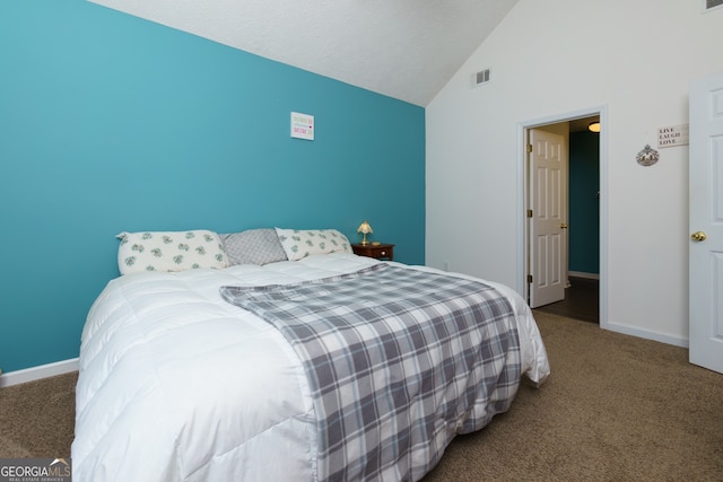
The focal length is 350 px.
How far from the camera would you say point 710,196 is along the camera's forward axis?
230 cm

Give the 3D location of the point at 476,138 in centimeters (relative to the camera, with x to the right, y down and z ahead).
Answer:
(130, -116, 400)

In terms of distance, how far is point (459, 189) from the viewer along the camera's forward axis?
421cm

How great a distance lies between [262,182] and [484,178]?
240cm

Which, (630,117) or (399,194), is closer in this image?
(630,117)

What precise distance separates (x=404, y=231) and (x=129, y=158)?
2923mm

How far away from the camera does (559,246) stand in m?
4.18

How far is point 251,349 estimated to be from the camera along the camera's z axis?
103 cm

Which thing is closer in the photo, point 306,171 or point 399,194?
point 306,171

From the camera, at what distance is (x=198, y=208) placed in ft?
9.37

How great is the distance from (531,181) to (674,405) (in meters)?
2.37

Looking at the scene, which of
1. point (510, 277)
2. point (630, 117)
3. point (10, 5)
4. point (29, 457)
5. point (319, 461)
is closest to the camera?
point (319, 461)

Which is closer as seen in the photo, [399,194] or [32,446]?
[32,446]

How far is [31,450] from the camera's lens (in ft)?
5.13

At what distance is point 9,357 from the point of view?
2.22 metres

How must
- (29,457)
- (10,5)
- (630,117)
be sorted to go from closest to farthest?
(29,457) < (10,5) < (630,117)

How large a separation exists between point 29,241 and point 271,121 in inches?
76.9

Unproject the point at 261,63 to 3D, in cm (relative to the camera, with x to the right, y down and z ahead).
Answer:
(-89, -158, 314)

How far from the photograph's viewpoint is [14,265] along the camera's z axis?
2.20 m

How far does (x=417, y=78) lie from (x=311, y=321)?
11.8 ft

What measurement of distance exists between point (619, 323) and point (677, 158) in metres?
1.39

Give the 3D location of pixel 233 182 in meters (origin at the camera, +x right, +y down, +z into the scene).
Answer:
(-1.10, -0.50, 3.03)

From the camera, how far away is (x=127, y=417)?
0.82 meters
